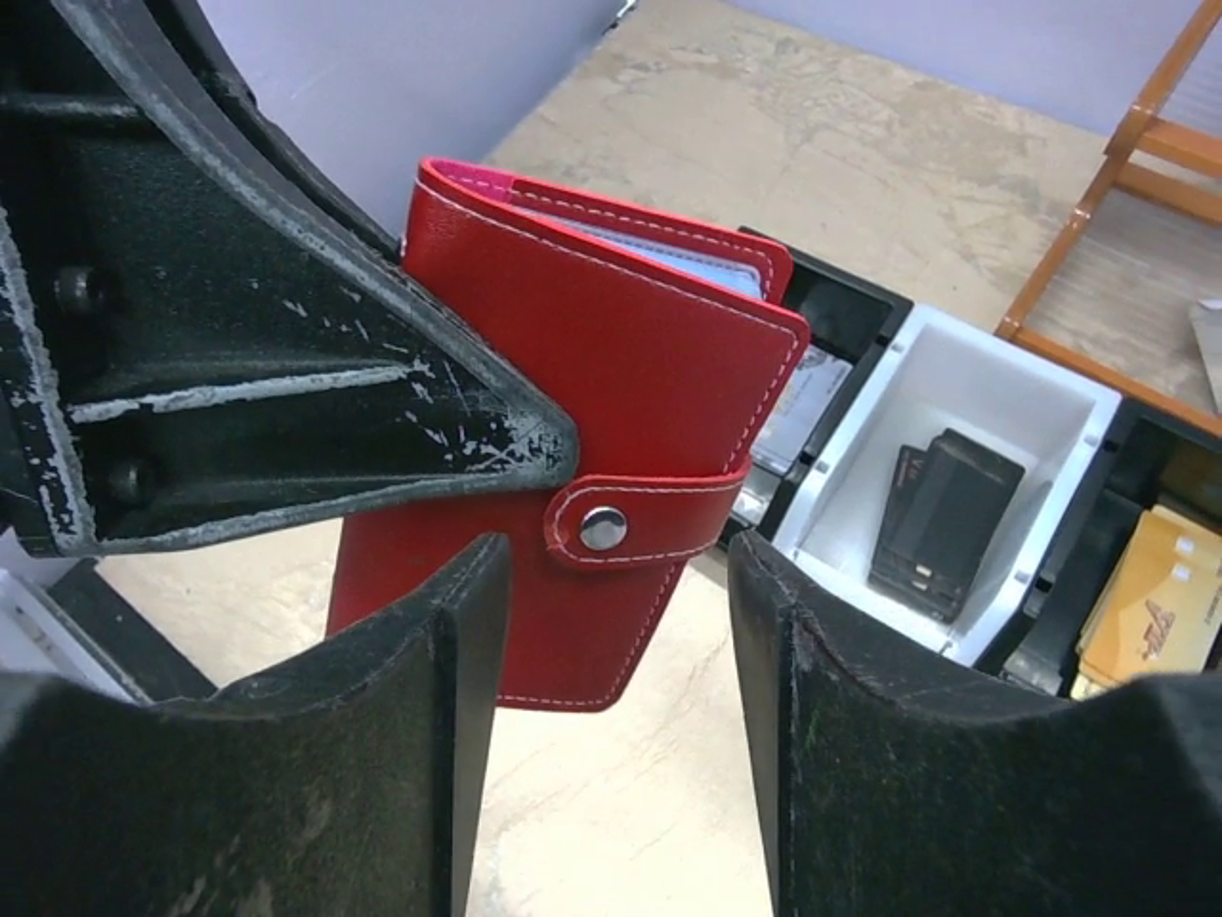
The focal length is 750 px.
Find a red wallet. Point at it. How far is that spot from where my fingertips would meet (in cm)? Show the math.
Where the fingertips would meet: at (617, 548), depth: about 15.0 cm
Red wallet: at (631, 310), depth: about 13.4 cm
Ahead = object depth - fingertip depth = 13.4 - 15.0 = -1.6 cm
Right of the fingertips: about 0.2 cm
Down from the fingertips: about -4.4 cm
Straight-line distance = sqrt(ahead^2 + right^2 + down^2) = sqrt((-1.6)^2 + 0.2^2 + (-4.4)^2) = 4.7 cm
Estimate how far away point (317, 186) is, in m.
0.128
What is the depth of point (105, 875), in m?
0.039
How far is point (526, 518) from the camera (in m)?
0.150
